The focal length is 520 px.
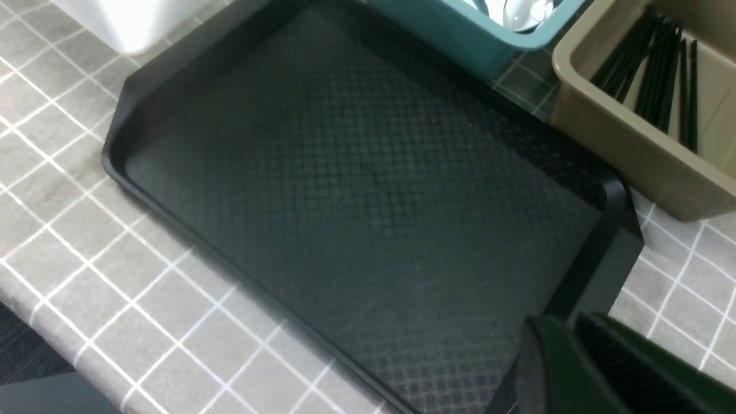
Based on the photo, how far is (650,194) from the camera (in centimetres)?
48.9

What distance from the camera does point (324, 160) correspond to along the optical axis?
468 millimetres

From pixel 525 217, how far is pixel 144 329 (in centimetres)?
32.7

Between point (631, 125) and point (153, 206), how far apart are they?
0.389m

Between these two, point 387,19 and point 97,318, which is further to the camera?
point 387,19

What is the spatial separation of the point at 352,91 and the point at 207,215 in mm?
183

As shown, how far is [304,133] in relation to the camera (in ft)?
1.569

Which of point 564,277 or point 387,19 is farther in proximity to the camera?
point 387,19

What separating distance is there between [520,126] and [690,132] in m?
0.179

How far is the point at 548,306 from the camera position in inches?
16.99

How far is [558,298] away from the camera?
431mm

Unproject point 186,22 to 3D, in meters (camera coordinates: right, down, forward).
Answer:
(-0.187, -0.189, 0.510)

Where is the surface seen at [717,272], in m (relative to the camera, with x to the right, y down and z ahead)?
(0.308, 0.051, 0.476)

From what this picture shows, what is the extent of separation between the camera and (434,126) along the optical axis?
0.501 meters

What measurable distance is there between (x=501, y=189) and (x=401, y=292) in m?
0.141

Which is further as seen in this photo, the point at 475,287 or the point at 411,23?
the point at 411,23

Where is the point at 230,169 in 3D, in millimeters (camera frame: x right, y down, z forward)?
(-127, -41, 452)

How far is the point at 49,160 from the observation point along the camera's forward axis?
0.435 metres

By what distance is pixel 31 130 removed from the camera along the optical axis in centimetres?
44.5

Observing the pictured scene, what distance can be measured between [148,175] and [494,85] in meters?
0.341

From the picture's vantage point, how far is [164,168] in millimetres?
444
